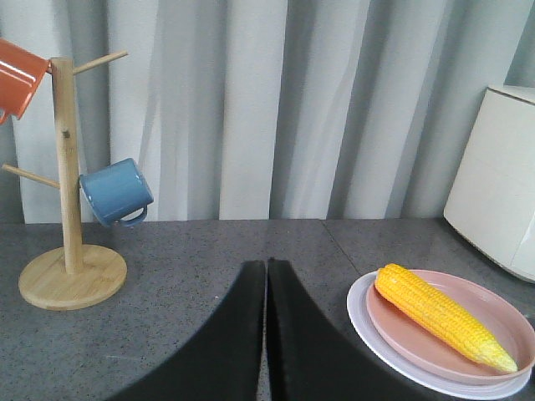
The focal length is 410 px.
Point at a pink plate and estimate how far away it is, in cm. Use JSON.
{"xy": [404, 334], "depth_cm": 51.2}
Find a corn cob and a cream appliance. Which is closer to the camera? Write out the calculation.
Corn cob: at (416, 298), depth ≈ 51.9 cm
Cream appliance: at (489, 208), depth ≈ 75.2 cm
Compare the depths: 51.9 < 75.2
Closer: corn cob
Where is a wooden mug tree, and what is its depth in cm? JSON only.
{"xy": [75, 276], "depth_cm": 54.8}
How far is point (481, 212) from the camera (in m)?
0.77
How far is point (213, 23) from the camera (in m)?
0.62
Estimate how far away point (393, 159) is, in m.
0.80
